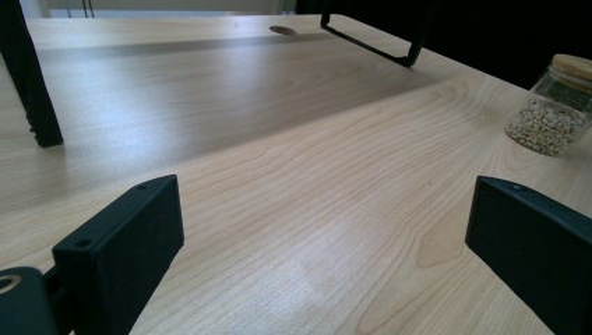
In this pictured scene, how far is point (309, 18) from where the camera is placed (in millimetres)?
650

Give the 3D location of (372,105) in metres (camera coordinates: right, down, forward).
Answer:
(0.088, -0.073, 0.352)

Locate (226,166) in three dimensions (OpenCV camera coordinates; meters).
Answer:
(-0.050, -0.001, 0.220)

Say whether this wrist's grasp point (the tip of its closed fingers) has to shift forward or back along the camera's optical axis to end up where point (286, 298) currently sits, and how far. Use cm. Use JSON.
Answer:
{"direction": "forward", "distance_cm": 3.7}

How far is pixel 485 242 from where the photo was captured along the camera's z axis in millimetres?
90

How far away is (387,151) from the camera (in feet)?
0.913

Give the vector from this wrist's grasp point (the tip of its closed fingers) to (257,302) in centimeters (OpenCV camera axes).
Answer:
(-2.8, 5.7, 3.2)

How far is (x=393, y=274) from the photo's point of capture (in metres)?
0.173

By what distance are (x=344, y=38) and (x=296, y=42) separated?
125 millimetres

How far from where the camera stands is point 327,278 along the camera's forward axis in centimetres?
16.3

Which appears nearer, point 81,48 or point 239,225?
point 239,225

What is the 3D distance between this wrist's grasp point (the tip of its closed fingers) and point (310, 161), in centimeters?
13.2

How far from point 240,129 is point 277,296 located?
154 mm

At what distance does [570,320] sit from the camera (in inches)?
2.57

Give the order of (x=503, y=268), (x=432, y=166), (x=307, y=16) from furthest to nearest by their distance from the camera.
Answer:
(x=307, y=16) → (x=432, y=166) → (x=503, y=268)

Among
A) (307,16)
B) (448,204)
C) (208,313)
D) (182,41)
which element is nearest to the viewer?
(208,313)

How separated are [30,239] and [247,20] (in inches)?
19.94

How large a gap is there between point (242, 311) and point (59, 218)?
11.2 cm

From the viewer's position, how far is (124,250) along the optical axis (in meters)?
0.064

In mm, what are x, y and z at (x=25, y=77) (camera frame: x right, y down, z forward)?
(-154, -52, 171)

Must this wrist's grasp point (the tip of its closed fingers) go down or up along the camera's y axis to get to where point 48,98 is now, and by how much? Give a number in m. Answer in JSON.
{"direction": "up", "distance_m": 0.050}

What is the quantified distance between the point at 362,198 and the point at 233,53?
0.285 meters

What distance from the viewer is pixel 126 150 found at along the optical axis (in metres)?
0.214

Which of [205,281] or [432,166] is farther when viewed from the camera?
[432,166]

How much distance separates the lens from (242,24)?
0.523 metres

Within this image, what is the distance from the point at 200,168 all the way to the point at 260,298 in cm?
10.4

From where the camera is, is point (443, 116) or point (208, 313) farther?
point (443, 116)
